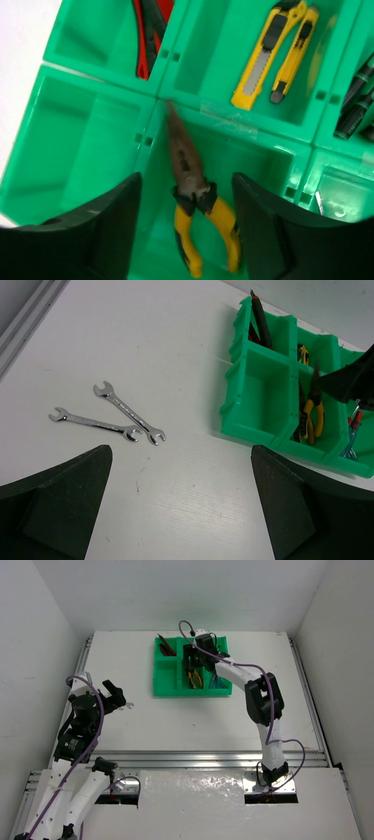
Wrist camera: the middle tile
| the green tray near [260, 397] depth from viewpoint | 51.9 centimeters |
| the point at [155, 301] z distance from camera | 53.2 centimeters |
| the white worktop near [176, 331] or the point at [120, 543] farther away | the white worktop near [176, 331] |
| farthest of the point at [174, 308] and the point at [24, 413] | the point at [174, 308] |
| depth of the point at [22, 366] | 39.2 centimeters |
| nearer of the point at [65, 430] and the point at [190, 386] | the point at [65, 430] |
